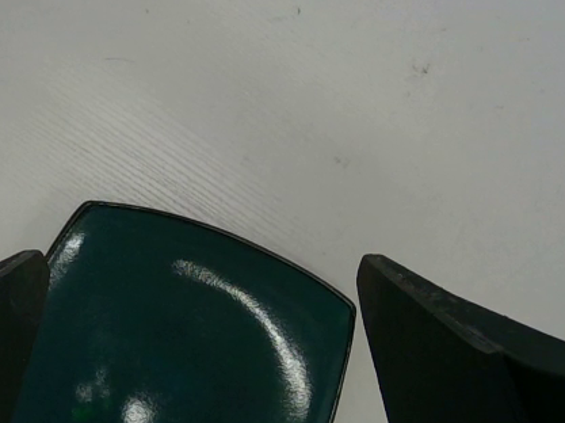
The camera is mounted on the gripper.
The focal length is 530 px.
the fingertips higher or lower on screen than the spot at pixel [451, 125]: Lower.
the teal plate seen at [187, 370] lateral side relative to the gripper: Left.
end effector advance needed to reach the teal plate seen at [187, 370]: 0.030 metres.
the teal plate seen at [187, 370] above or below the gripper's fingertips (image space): Below.
